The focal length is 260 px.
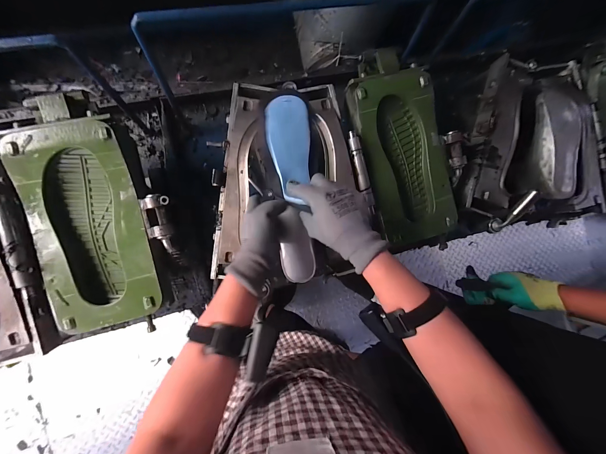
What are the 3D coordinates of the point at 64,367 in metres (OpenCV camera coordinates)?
(-1.076, 0.632, 1.157)

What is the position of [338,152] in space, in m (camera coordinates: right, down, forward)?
(0.069, -0.142, 0.491)

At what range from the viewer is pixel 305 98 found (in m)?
0.485

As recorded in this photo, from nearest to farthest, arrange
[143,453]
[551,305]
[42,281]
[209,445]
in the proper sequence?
[143,453]
[209,445]
[42,281]
[551,305]

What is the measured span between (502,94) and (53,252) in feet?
3.159

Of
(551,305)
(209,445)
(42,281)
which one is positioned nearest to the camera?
(209,445)

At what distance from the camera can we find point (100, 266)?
46.1 cm

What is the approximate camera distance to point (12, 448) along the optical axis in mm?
1115

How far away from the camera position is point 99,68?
1.184 metres

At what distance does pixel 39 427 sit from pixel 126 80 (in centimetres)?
161.5

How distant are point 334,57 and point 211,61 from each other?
0.714 m

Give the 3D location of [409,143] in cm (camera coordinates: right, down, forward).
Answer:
(23.3, -18.4, 56.2)

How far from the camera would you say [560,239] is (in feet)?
6.000

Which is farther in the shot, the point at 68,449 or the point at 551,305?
the point at 68,449

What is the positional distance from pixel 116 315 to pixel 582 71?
1.183 metres

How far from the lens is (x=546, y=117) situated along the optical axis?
0.598m

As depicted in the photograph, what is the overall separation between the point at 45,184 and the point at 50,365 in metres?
1.219

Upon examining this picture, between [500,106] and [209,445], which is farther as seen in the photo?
[500,106]

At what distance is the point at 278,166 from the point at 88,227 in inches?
14.08

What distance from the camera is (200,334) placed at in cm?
32.2

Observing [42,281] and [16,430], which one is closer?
[42,281]

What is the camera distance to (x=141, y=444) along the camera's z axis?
0.255 metres

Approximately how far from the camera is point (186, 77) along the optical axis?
1292 millimetres
